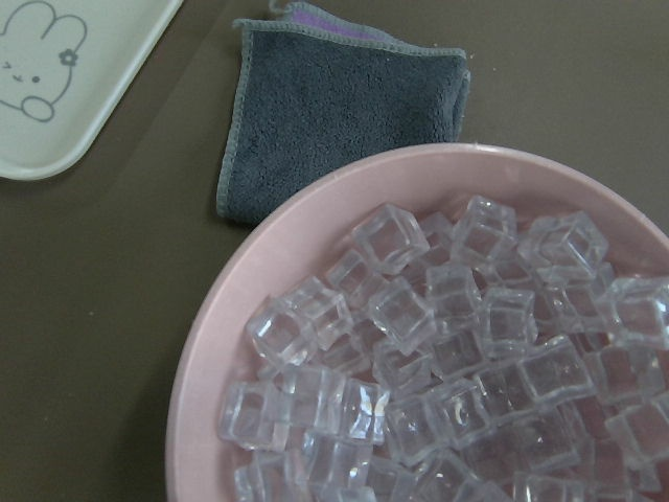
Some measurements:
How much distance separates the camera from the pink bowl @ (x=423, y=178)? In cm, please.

19.3

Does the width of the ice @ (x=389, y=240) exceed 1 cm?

Yes.

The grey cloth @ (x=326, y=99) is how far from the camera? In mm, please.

270

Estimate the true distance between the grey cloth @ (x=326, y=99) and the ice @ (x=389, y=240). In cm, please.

10.7

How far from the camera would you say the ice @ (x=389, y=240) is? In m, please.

0.204

